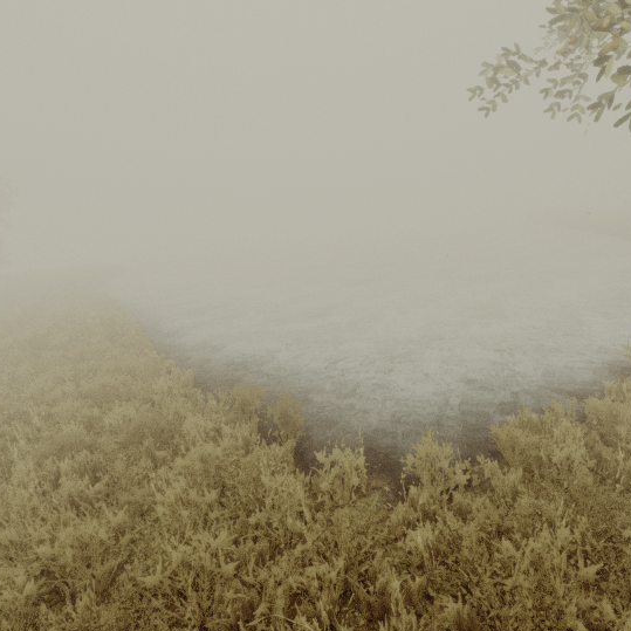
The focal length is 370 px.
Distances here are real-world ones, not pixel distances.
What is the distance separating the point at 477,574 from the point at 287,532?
168 centimetres

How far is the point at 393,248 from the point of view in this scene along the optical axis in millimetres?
34634

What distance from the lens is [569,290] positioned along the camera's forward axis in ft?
41.9

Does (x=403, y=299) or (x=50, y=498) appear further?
(x=403, y=299)

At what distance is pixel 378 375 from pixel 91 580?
5.19 metres

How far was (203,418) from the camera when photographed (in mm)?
5658

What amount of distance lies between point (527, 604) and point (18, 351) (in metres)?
12.1

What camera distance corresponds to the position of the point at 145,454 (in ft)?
16.7

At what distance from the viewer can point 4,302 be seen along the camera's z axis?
19.2 m

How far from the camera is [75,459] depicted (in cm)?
478

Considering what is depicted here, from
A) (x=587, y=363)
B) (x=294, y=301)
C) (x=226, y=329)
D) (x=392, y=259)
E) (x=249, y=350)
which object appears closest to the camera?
(x=587, y=363)

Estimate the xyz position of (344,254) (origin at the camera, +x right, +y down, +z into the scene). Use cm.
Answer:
(272, -563, 3390)

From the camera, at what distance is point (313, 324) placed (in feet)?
37.9

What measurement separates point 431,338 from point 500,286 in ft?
25.1

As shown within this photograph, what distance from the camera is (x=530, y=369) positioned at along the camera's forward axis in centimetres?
684

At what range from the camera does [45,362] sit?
8.06 meters

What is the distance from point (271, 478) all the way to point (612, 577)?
279 centimetres

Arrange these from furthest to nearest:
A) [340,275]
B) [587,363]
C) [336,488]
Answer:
1. [340,275]
2. [587,363]
3. [336,488]

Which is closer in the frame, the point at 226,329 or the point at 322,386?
the point at 322,386

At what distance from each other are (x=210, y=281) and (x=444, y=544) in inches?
869
